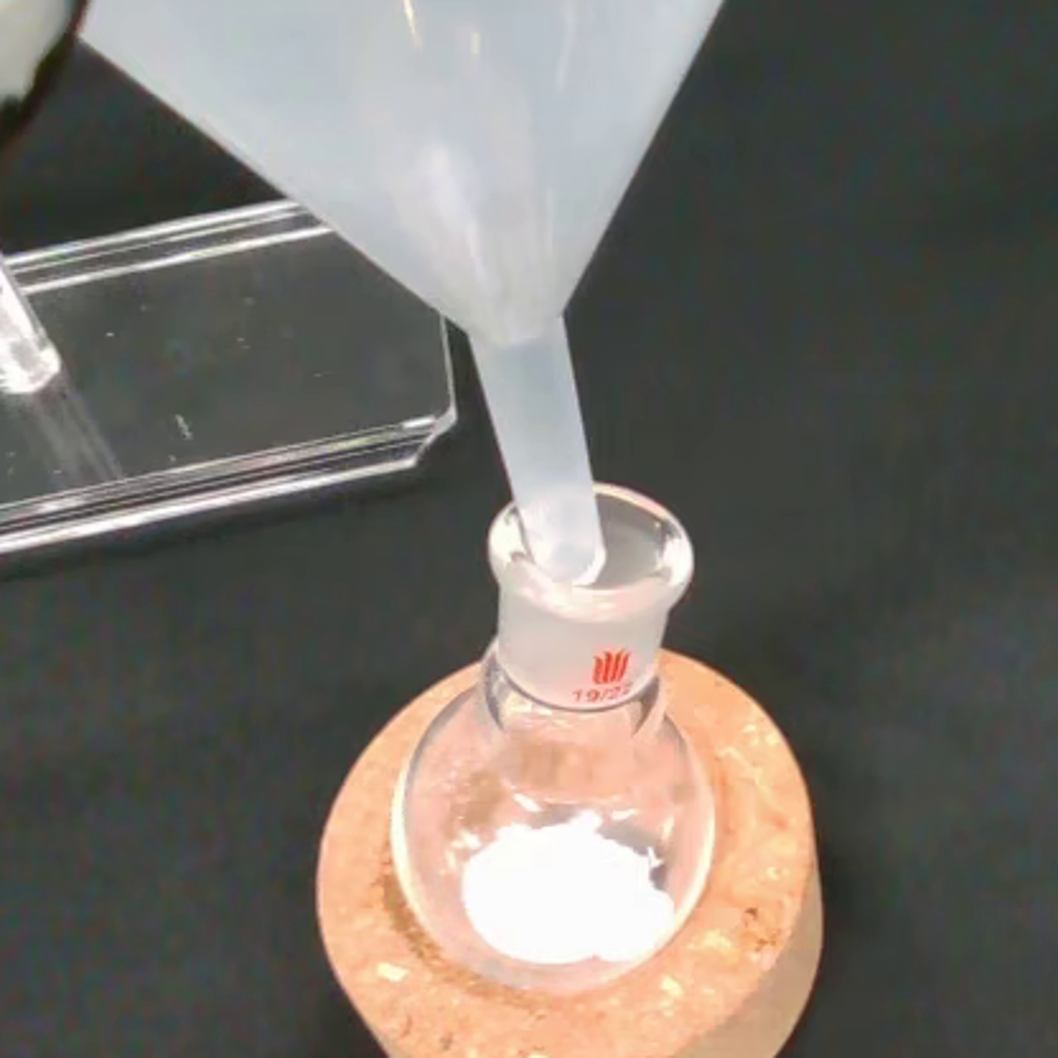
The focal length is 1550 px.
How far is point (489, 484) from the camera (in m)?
0.337
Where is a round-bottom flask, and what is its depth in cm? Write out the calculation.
Position in the image: (550, 820)
Edges: (423, 738), (682, 738)
Span in pixels = 682 - 423 = 259 px
Actual span ≈ 4.0 cm
Distance from the camera = focal length × actual span / span in pixels = 1550 × 4.0 / 259 = 23.9 cm
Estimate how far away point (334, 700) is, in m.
0.304
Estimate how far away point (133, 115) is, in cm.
45.2
